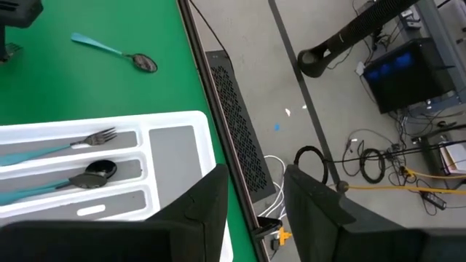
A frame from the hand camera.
Question: how much distance between gripper fingers and the fork at x=103, y=137
Answer: approx. 16 inches

